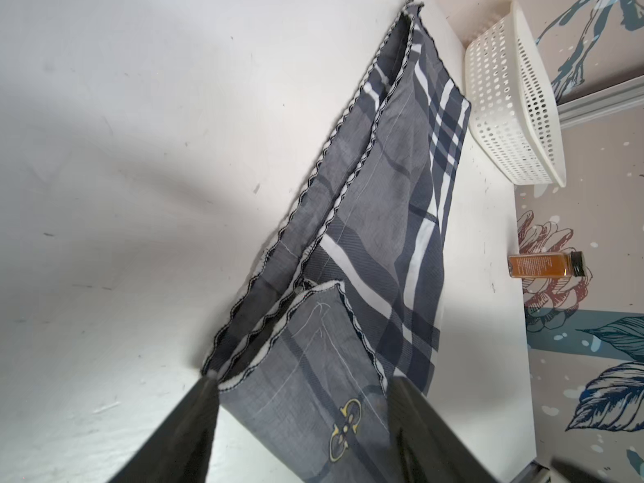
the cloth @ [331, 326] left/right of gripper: Right
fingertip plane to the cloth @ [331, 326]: 0.089 m
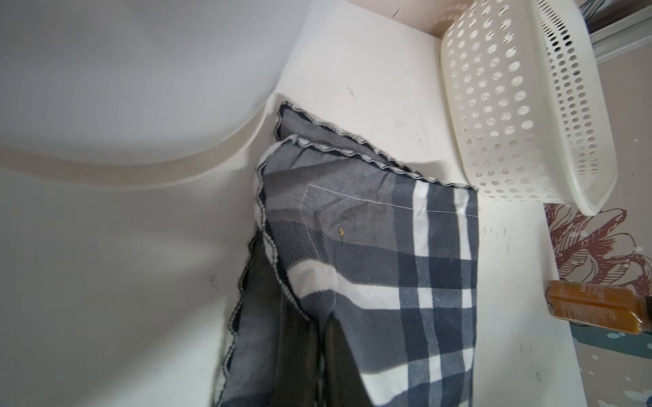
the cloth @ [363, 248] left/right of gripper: Right
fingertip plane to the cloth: 0.050 m
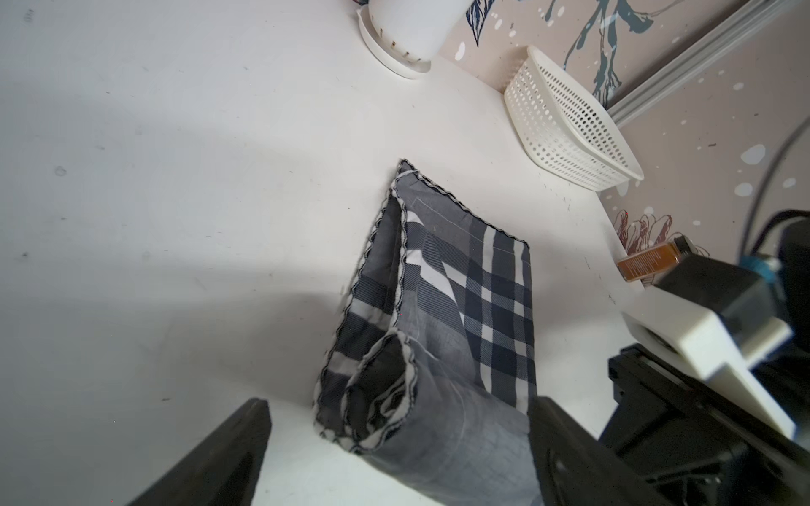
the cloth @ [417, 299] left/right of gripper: Right
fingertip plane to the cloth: 0.123 m
